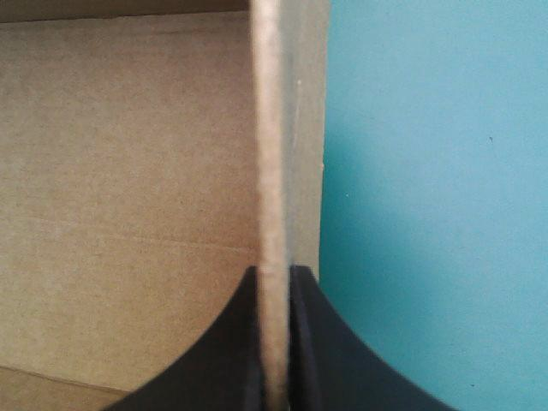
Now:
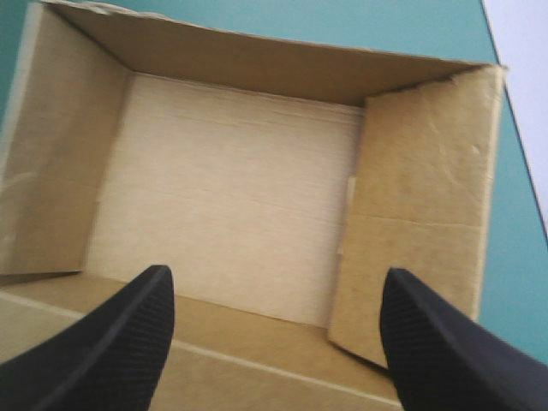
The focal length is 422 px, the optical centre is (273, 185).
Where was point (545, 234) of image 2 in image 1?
out of view
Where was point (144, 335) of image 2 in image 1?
on the gripper
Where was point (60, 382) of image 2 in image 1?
on the gripper
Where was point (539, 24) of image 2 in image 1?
out of view
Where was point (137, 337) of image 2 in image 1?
on the gripper
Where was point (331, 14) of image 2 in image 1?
out of view
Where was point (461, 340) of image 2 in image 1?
on the gripper
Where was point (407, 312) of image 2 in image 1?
on the gripper
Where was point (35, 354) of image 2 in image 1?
on the gripper
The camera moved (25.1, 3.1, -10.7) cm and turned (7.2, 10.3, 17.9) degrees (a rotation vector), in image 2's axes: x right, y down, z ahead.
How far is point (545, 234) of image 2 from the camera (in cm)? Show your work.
Same point in image 1: out of view, so can't triangulate
Depth ≈ 32.6 cm
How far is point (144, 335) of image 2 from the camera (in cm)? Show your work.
Same point in image 1: it moves with the camera, so can't triangulate
Depth ≈ 9.8 cm
